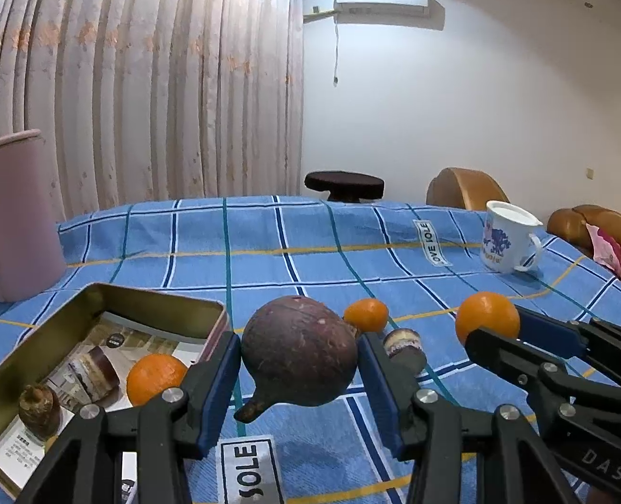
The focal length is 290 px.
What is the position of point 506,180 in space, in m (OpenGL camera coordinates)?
(1.730, 0.645, -2.113)

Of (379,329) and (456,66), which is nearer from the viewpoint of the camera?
(379,329)

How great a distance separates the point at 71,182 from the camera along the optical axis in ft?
2.497

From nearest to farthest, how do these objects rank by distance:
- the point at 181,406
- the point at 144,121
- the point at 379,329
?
the point at 181,406, the point at 379,329, the point at 144,121

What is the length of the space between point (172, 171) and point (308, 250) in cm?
115.7

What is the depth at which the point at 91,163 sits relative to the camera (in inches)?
31.13

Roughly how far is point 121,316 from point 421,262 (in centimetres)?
39.2

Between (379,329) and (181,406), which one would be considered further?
(379,329)

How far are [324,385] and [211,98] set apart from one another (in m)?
1.590

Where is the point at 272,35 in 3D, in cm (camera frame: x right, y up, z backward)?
(-25.5, 160.6, -172.1)

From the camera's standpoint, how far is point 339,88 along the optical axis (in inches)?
91.51

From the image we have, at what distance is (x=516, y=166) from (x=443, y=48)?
1.198m

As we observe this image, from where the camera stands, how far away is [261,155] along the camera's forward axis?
6.713ft

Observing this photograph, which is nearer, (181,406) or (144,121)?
(181,406)

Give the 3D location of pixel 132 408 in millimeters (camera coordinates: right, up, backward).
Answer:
(-53, -47, -67)

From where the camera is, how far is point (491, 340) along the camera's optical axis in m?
0.113

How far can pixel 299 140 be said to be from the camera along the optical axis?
97.06 inches

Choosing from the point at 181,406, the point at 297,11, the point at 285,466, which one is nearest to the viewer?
the point at 181,406

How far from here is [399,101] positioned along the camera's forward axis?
7.266 ft

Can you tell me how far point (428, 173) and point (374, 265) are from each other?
7.560ft

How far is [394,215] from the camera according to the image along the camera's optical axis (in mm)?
451

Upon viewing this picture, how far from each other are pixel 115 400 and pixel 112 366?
2.7 centimetres

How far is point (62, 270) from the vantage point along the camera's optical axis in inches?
12.07
